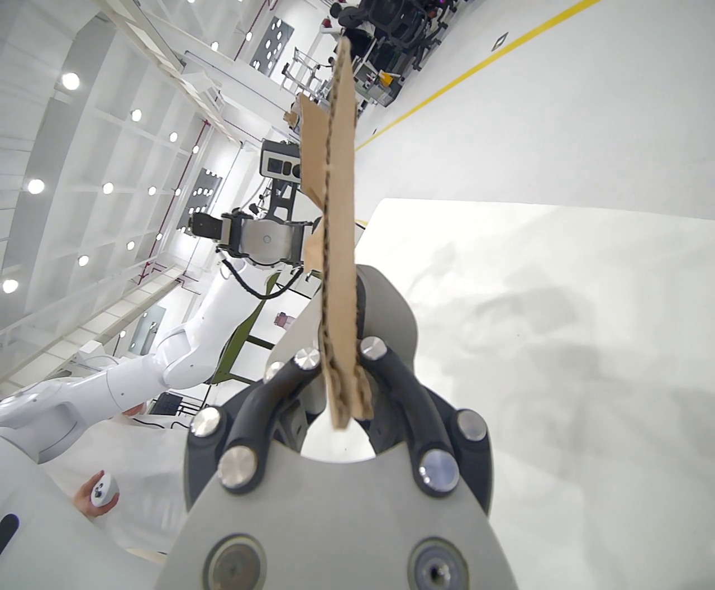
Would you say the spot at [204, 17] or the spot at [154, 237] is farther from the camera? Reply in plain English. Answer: Checking the spot at [204, 17] against the spot at [154, 237], the farther from the camera turns out to be the spot at [154, 237].
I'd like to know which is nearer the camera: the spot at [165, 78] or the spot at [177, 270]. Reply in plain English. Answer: Of the spot at [165, 78] and the spot at [177, 270], the shallower in depth is the spot at [165, 78].
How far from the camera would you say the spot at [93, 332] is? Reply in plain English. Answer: The picture puts the spot at [93, 332] at a depth of 15.8 ft.
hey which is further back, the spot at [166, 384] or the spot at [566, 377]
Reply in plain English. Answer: Ranking the spot at [166, 384] and the spot at [566, 377] by depth, the farther comes out as the spot at [166, 384].
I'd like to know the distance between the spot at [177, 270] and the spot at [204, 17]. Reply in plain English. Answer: The real-world distance between the spot at [177, 270] and the spot at [204, 17] is approximately 16.4 ft.
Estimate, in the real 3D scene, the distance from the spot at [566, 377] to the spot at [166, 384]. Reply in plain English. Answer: Taking depth into account, the spot at [566, 377] and the spot at [166, 384] are 2.0 ft apart.
